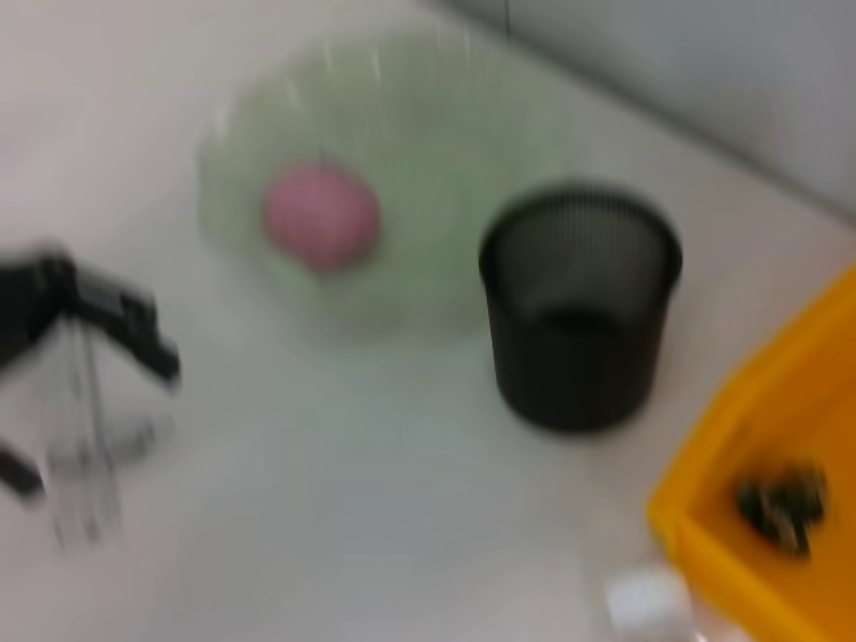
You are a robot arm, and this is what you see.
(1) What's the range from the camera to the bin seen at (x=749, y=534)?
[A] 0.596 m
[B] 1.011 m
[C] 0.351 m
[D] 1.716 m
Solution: C
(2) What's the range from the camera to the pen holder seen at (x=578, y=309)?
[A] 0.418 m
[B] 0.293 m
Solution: A
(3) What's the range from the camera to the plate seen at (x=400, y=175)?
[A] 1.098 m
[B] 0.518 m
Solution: B
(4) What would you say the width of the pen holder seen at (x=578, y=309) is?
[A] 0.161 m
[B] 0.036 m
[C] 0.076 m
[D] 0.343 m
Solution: C
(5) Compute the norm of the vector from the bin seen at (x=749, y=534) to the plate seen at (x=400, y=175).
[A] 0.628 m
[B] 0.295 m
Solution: B
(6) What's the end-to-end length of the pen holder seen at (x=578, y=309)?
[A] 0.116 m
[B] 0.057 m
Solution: A
